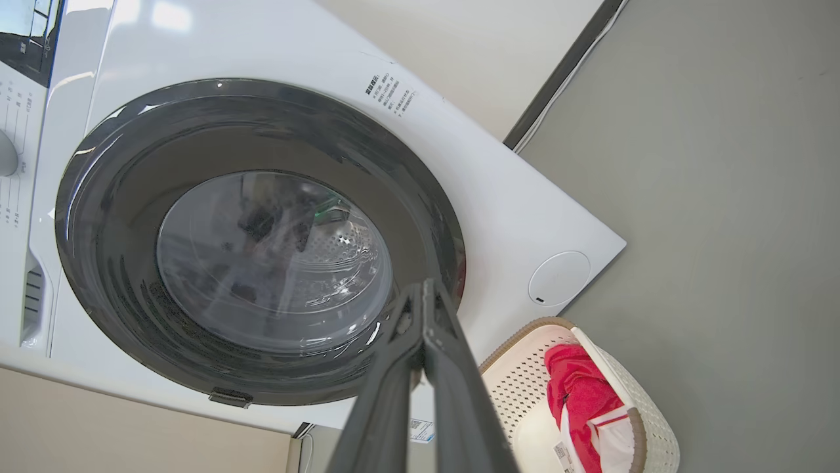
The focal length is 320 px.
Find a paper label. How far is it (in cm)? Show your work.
Location: (389, 90)
Edges: (371, 78), (409, 105)
Size in pixels = √((409 - 371)² + (105 - 78)²) = 47 px
True size ≈ 5.2 cm
Distance = focal length × true size / size in pixels = 320 × 5.2 / 47 = 35.4 cm
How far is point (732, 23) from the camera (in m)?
0.58
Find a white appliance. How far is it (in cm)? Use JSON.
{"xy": [138, 46], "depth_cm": 32.2}
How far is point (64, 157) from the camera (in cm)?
35.7
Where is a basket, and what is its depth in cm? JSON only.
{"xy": [514, 373], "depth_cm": 55.0}
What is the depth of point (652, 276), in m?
0.51
